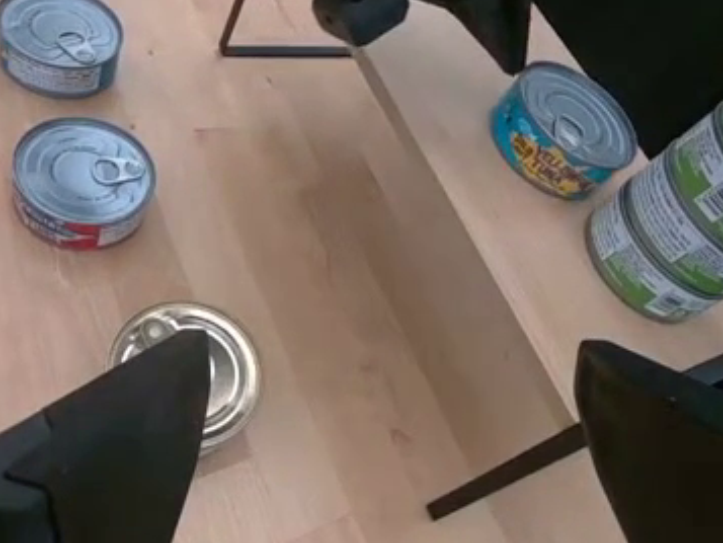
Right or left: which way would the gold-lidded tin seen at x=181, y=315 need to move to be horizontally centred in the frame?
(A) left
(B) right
B

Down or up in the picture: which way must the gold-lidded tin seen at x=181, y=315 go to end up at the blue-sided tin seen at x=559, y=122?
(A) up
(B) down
A

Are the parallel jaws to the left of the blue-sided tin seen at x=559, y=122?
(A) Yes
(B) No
A

